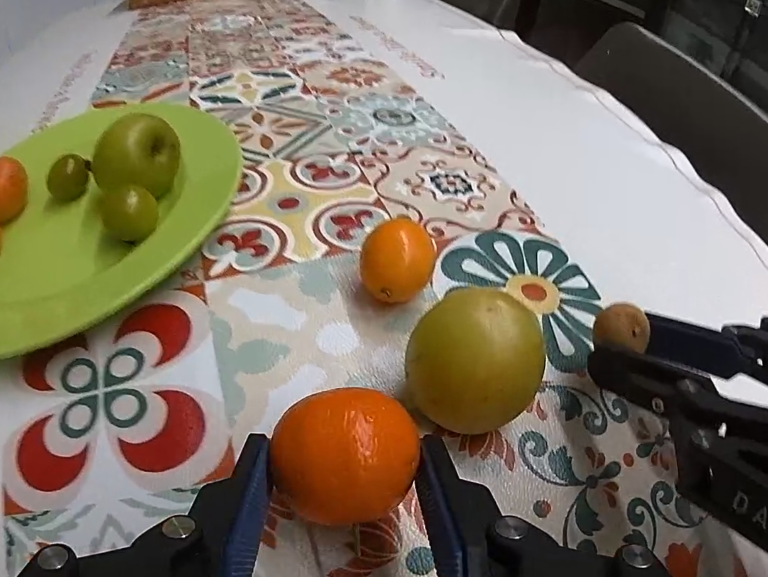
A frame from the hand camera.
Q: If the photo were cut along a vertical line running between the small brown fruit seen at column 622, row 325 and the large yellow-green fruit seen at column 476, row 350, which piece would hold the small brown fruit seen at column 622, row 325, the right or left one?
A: right
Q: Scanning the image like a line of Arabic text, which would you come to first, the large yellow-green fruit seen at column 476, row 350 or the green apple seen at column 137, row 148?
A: the large yellow-green fruit
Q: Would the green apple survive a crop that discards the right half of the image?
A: yes
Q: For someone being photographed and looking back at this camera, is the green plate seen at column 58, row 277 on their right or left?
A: right
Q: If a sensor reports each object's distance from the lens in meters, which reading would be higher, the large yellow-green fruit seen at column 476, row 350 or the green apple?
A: the green apple
